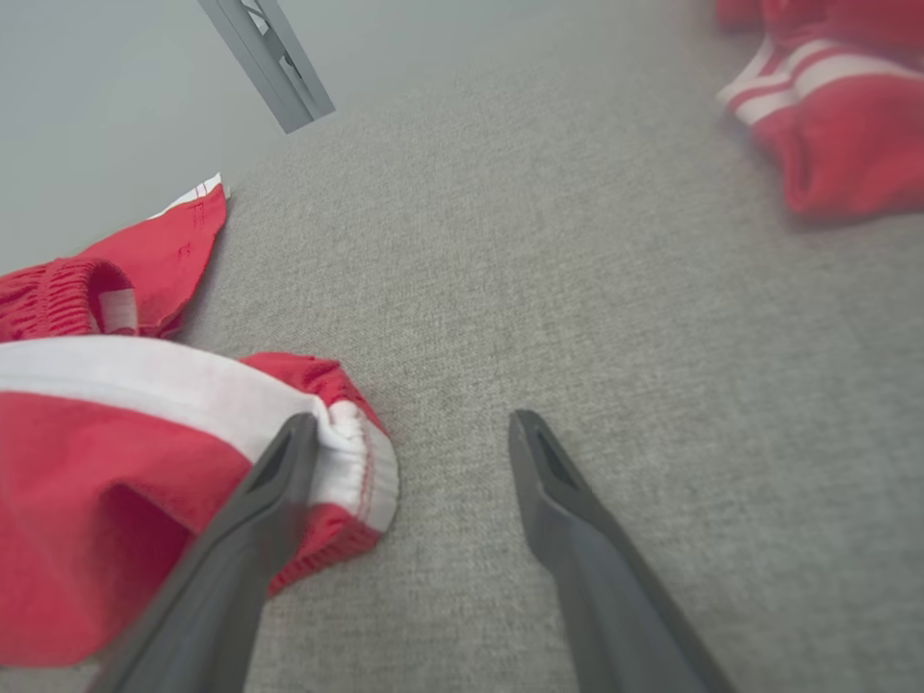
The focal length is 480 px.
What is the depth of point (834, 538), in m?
0.067
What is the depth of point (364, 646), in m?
0.088
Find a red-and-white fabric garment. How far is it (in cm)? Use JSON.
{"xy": [15, 470], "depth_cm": 9.3}
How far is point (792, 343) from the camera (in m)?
0.086
